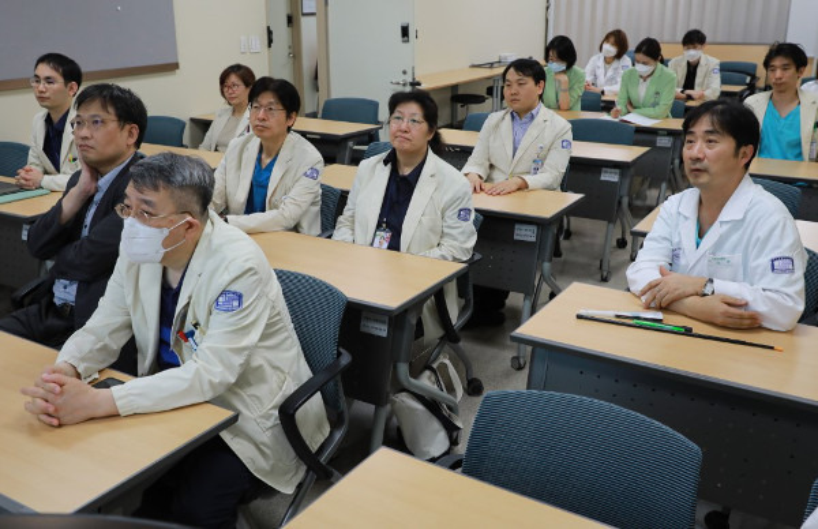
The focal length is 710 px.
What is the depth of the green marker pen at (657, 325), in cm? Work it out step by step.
Edges: (629, 321), (692, 328)
True size across the view ≈ 18.6 cm
Size in pixels = √((692 - 629)² + (328 - 321)²) = 63 px
Distance from the camera = focal length · true size / size in pixels = 710 · 18.6 / 63 = 209.6 cm
